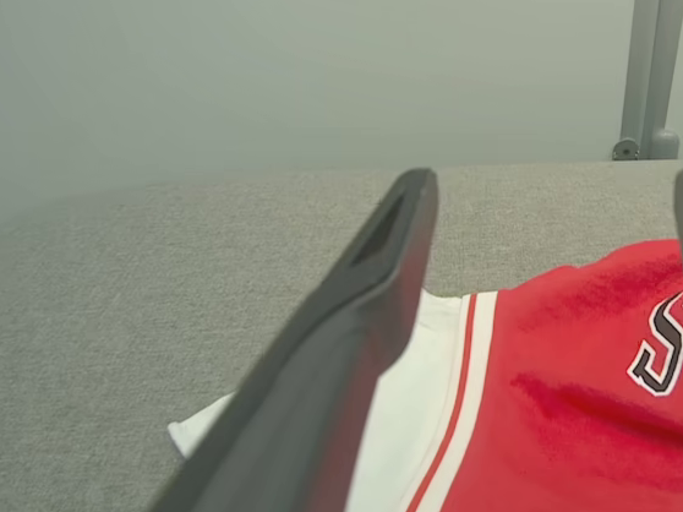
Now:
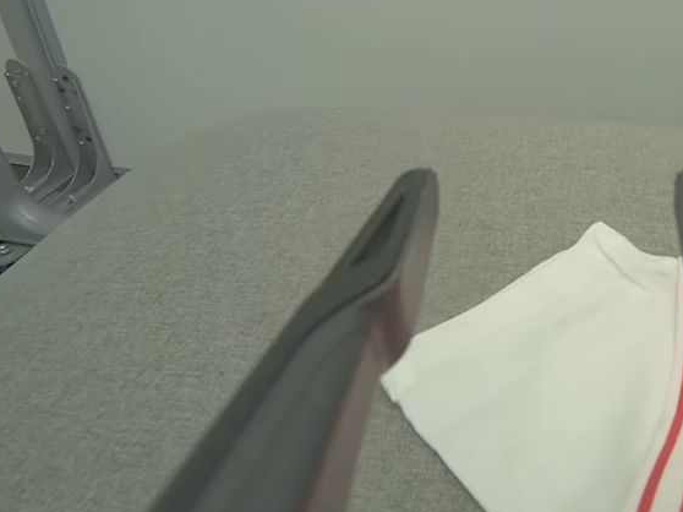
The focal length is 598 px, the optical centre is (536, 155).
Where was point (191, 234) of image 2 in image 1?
out of view
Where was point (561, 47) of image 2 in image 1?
[394, 92]
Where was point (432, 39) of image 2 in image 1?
[263, 95]
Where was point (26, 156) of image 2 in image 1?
out of view
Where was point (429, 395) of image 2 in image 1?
hidden
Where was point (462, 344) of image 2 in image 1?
hidden
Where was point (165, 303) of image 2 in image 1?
out of view
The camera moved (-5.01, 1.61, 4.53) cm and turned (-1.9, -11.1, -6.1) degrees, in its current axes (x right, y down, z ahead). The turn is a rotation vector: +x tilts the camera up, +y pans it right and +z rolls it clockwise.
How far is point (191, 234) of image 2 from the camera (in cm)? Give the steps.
Same point in image 1: out of view, so can't triangulate
Estimated depth ~ 31.6 cm
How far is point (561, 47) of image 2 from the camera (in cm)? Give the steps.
Same point in image 1: (394, 92)
Lens distortion: small
Corrected for the turn = (394, 92) rotated by (1.9, 11.1, 6.1) degrees = (520, 65)
Shift in x = 520 - 561 = -41 px
Pixels from centre = 520 - 536 = -16 px
Depth = (focal length * move right - pixels from centre * move ahead) / shift = (598 * (-5.01) - (-16) * 4.53) / (-41) = (-2995.98 - (-72.48)) / (-41) = -2923.5 / (-41) = 71.3 cm
